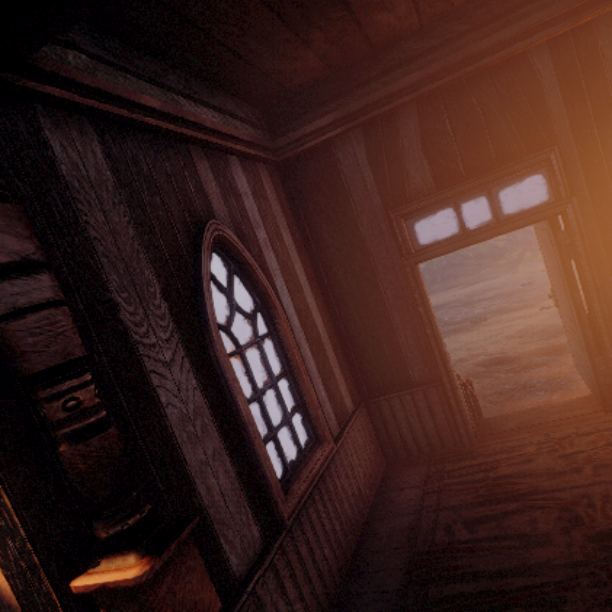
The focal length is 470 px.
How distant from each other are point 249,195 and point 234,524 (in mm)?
2942

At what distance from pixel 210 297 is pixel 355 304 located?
2.43 metres

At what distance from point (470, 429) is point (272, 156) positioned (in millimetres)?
3737

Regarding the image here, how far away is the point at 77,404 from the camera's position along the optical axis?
1757 millimetres

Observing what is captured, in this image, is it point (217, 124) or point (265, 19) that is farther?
point (217, 124)

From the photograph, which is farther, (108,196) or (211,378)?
(211,378)

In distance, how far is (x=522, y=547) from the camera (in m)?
3.23

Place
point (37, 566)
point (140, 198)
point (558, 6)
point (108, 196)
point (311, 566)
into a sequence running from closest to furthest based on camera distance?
point (37, 566)
point (108, 196)
point (140, 198)
point (311, 566)
point (558, 6)

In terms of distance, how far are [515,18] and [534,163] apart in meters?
1.30

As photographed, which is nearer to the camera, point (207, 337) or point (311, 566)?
point (207, 337)

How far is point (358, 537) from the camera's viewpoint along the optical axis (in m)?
4.22

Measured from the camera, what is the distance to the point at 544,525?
336 centimetres

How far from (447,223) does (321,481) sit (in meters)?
34.6

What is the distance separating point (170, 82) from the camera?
3753 mm

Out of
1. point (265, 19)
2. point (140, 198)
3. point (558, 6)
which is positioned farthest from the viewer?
point (558, 6)

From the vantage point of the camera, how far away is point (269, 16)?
362 cm

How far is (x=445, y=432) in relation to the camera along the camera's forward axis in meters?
5.21

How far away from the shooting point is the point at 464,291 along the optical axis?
80.0 feet

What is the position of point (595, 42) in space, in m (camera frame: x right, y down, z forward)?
(2.63, -2.37, 4.17)

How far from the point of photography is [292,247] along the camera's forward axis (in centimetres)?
513

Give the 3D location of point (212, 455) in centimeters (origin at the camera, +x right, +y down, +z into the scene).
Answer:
(-57, 94, 289)

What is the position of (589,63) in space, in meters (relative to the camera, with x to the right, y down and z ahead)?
(2.60, -2.21, 4.20)

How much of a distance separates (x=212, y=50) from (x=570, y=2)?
315 centimetres
